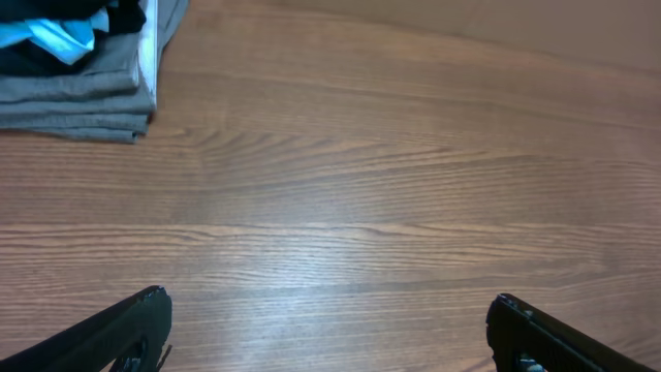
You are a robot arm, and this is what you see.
Q: left or right to line up w/ the black garment @ <26, 61>? Answer in JSON.
A: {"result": "left"}
Q: How much approach distance remains between the fingertips and the black garment @ <26, 61> (millimeters)? Answer in JSON.
A: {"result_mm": 259}
